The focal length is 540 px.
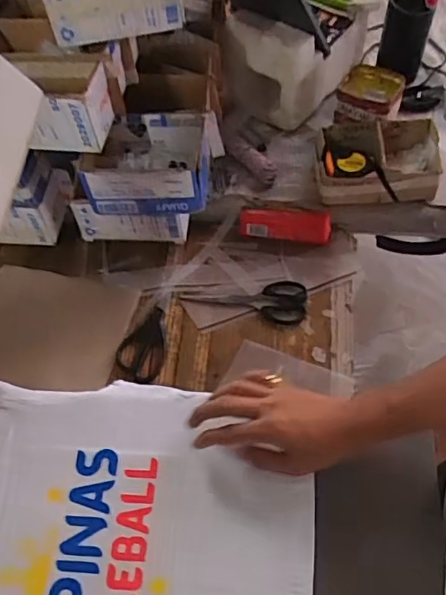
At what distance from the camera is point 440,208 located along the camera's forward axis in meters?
0.815

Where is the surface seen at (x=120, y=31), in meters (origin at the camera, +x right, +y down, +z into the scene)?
(-0.119, -0.305, 0.687)

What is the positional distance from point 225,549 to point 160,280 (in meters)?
0.435

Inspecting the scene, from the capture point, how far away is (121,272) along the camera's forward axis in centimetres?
84.0

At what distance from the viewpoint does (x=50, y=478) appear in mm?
528

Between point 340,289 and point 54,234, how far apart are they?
0.429 meters

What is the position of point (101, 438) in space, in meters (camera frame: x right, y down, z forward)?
(-0.125, 0.152, 0.549)

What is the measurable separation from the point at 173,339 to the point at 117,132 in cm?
28.7

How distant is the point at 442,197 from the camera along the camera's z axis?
2.675 feet

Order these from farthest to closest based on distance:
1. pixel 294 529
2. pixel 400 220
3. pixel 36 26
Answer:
pixel 400 220
pixel 36 26
pixel 294 529

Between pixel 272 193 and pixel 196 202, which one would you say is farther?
pixel 272 193

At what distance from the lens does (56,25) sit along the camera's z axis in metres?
0.667

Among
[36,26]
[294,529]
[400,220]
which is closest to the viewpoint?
[294,529]

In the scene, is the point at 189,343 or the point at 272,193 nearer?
the point at 189,343

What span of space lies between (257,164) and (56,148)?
0.307 m

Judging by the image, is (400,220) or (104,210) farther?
(400,220)

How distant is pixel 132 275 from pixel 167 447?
0.362m

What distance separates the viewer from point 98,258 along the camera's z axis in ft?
2.755

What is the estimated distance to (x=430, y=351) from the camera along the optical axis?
106.8cm

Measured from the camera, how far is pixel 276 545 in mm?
474

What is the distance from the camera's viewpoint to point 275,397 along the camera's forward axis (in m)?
0.500

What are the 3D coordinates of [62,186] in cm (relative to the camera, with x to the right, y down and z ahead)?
(-23.5, -15.4, 83.5)

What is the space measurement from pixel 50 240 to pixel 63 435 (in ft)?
1.186
